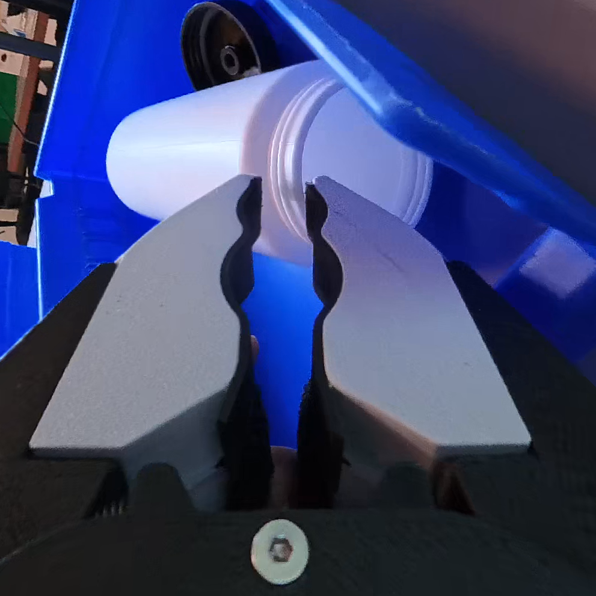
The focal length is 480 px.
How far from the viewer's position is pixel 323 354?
0.257 ft

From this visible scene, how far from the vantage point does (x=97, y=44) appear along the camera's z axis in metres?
0.276

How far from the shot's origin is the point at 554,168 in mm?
143

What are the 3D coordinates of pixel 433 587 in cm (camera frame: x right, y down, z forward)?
(1.3, 2.7, 5.3)

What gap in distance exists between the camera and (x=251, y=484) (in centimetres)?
19.4

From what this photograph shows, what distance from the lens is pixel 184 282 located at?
9.0 cm

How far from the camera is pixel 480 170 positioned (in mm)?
70

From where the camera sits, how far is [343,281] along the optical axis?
0.300 ft

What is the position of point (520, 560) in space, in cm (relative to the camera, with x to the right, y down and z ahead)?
(2.2, 2.5, 5.4)

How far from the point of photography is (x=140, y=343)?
79 millimetres

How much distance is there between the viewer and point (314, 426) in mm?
202
